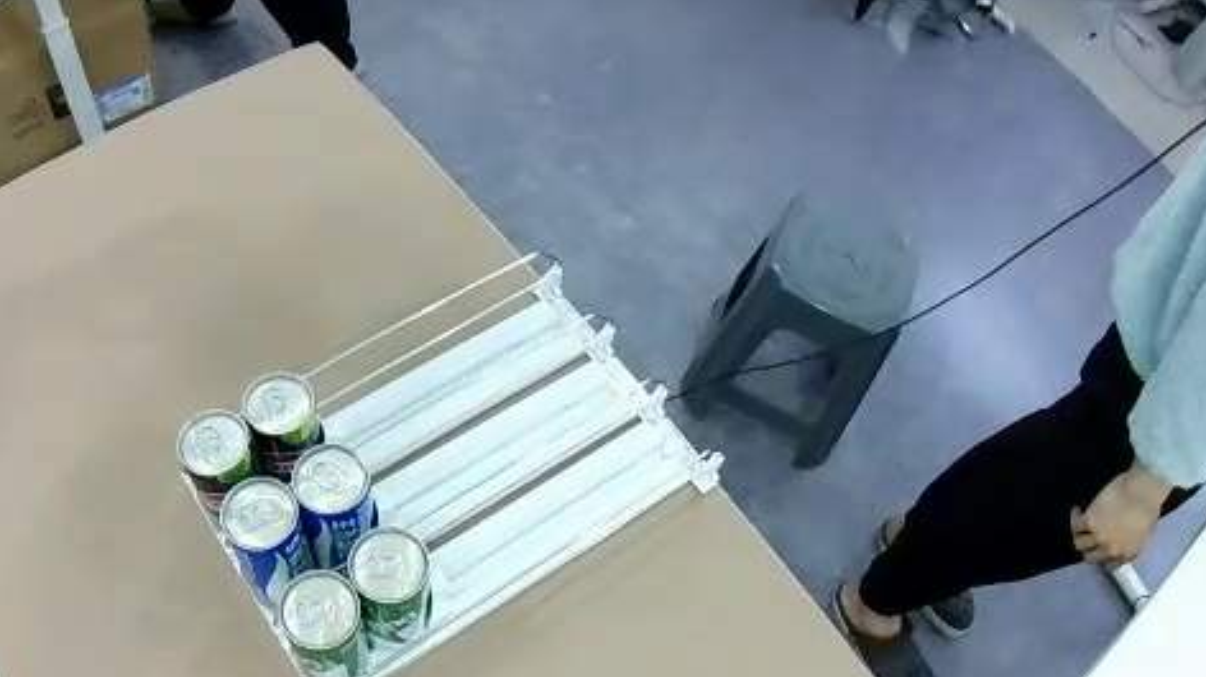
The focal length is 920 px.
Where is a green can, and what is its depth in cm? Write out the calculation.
Location: (389, 563)
Endpoints: (360, 590), (431, 584)
Span in the image = √((431 - 360)² + (590 - 584)²) = 71 px
Actual span ≈ 4.5 cm
Distance from the camera = focal length · actual span / span in the image = 920 · 4.5 / 71 = 58.3 cm
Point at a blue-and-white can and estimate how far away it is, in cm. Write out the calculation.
Location: (259, 512)
Endpoints: (236, 554), (299, 525)
Span in the image = √((299 - 236)² + (554 - 525)²) = 69 px
Actual span ≈ 4.6 cm
Distance from the camera = focal length · actual span / span in the image = 920 · 4.6 / 69 = 61.3 cm
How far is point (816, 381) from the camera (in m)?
1.88
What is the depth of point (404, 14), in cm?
227.3
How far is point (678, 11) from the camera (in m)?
2.37
